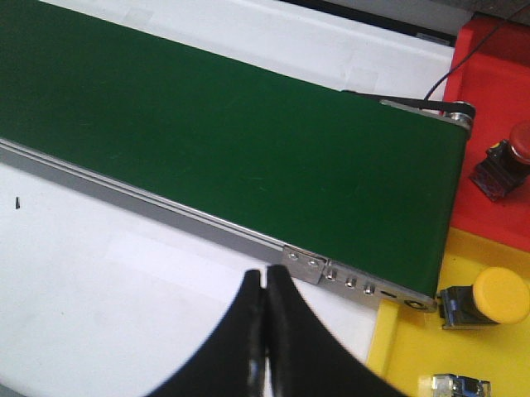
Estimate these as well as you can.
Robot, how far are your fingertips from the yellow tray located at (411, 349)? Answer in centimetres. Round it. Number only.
26
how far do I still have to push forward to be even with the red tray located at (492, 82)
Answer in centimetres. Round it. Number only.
35
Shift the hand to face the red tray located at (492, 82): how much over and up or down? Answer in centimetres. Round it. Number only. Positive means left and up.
[-25, 2]
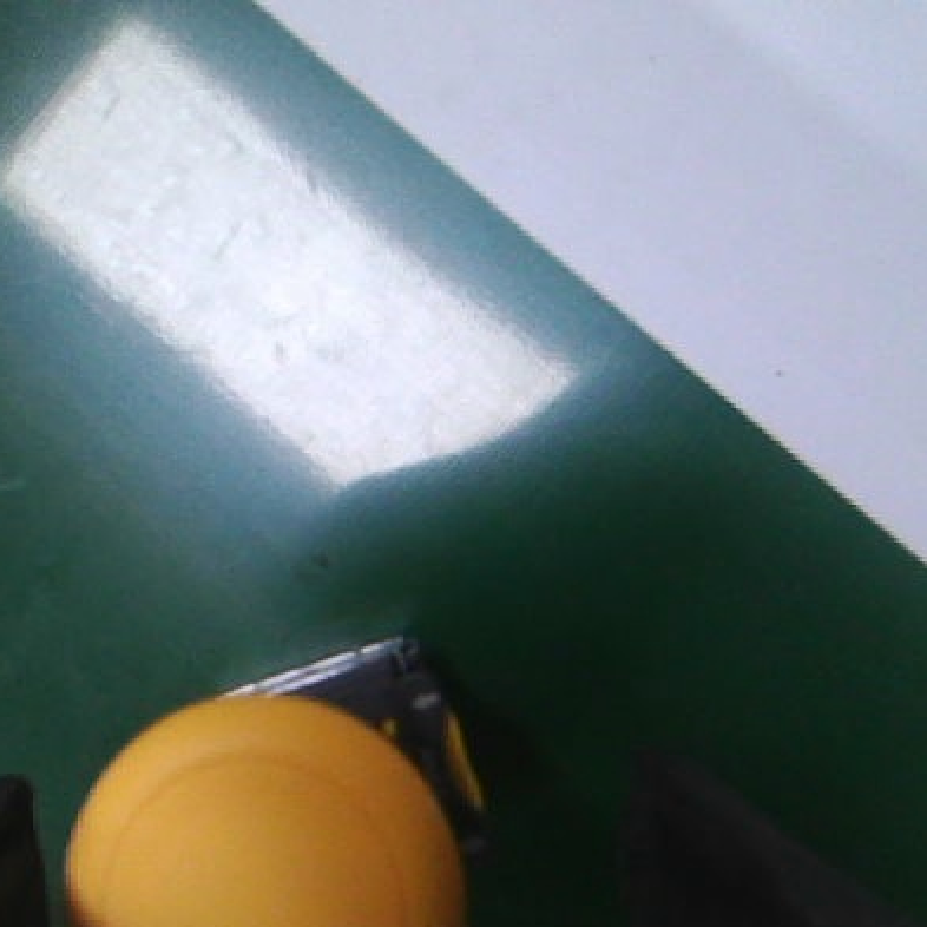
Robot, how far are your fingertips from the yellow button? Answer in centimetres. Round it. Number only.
2
